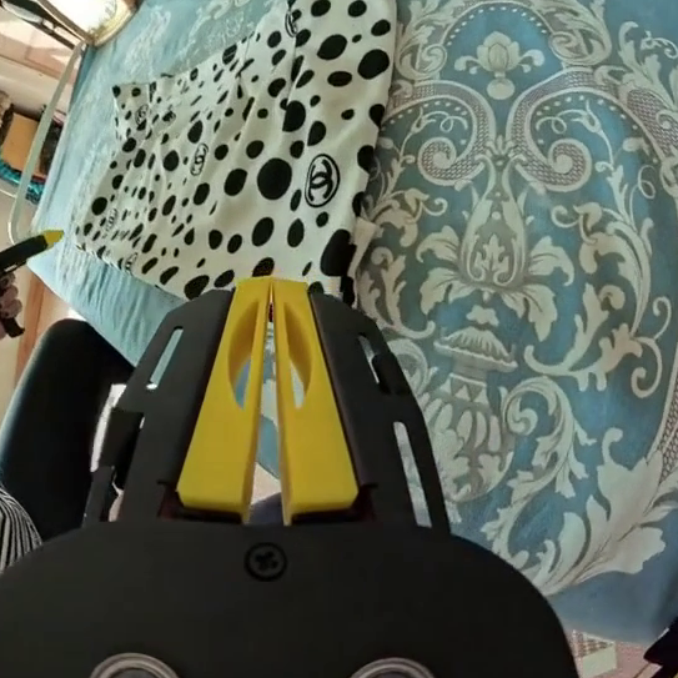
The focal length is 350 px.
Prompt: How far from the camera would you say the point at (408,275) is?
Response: The camera is 275 mm from the point at (408,275).

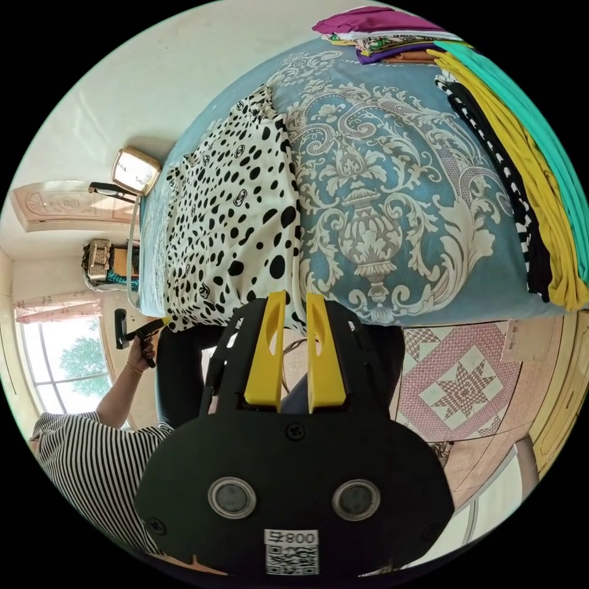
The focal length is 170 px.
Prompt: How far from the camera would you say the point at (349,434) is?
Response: The camera is 44 mm from the point at (349,434).

